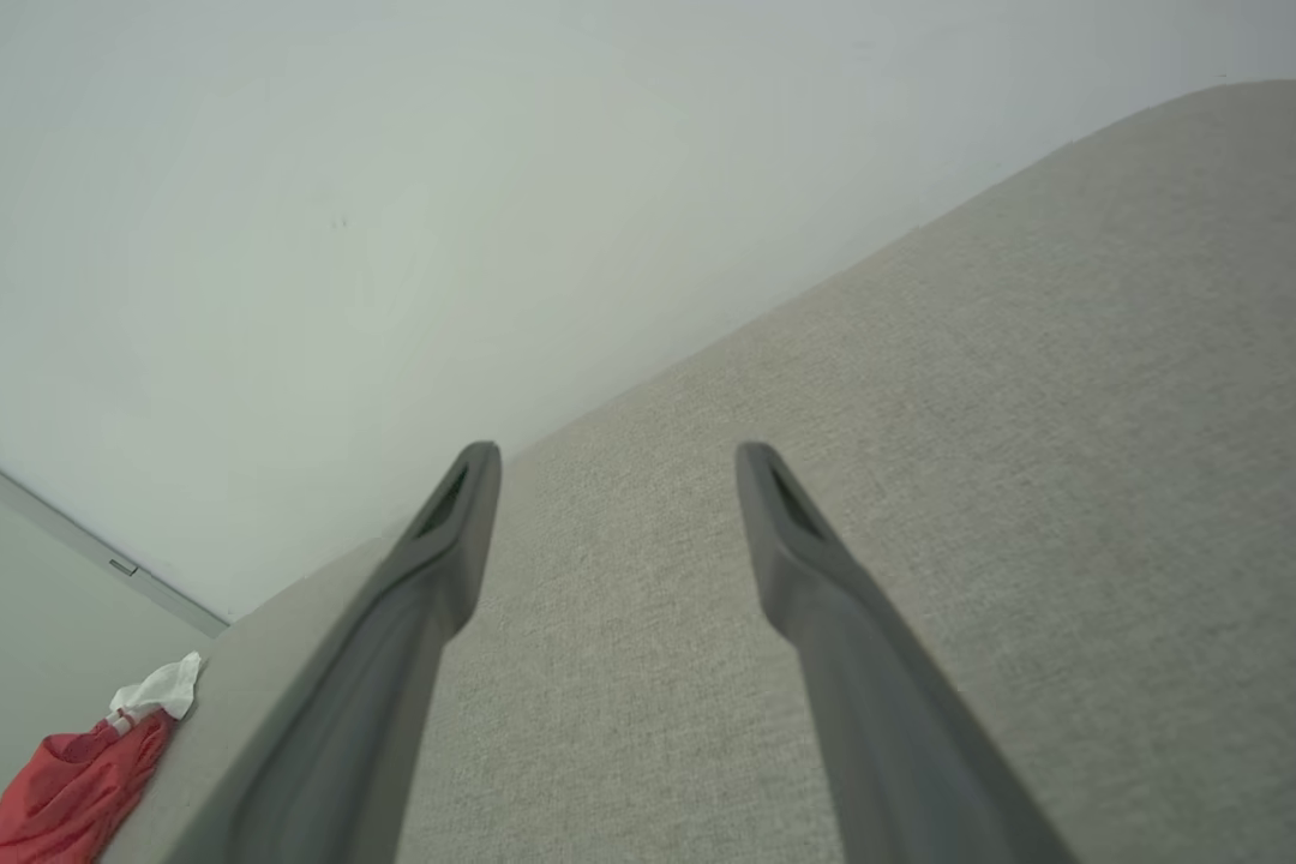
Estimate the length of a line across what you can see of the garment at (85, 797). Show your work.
Actual size ≈ 8.3 cm
Endpoints: (34, 753), (117, 825)
Size in the image = sqrt((117 - 34)^2 + (825 - 753)^2) = 110 px
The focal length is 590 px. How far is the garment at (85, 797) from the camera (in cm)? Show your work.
Distance from the camera = focal length * actual size / size in the image = 590 * 8.3 / 110 = 44.5 cm
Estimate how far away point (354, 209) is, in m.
0.595
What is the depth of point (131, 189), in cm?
59.4
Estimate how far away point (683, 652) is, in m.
0.249
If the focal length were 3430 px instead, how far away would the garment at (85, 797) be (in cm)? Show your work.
Distance from the camera = focal length * actual size / size in the image = 3430 * 8.3 / 110 = 258.8 cm
